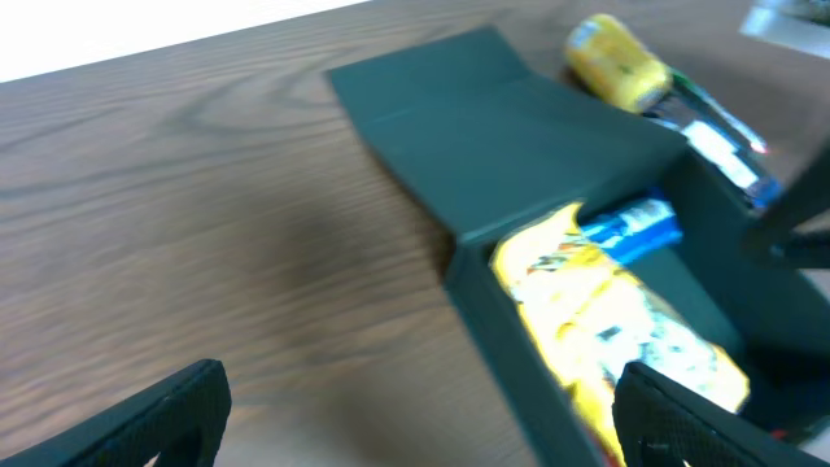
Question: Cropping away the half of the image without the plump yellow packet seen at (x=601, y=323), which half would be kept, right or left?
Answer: right

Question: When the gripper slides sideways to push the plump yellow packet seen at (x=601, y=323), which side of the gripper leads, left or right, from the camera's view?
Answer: right

